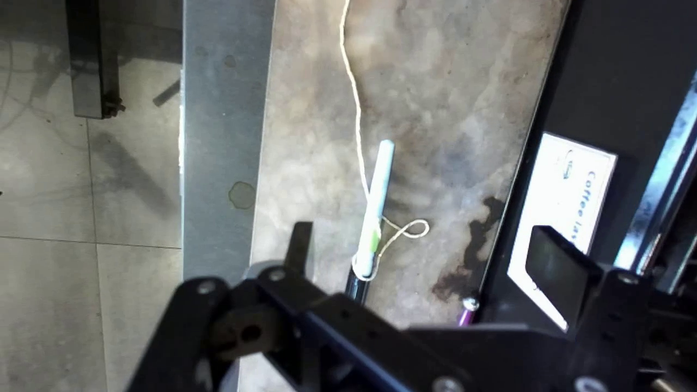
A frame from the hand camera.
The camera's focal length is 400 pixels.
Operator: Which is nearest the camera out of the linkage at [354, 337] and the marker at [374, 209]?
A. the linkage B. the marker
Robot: A
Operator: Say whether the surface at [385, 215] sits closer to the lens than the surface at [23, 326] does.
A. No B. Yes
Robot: B
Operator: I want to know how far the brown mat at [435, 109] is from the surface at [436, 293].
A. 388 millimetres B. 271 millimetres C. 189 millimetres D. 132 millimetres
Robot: D
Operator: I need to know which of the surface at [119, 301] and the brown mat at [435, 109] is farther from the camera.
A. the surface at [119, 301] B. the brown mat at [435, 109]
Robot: A
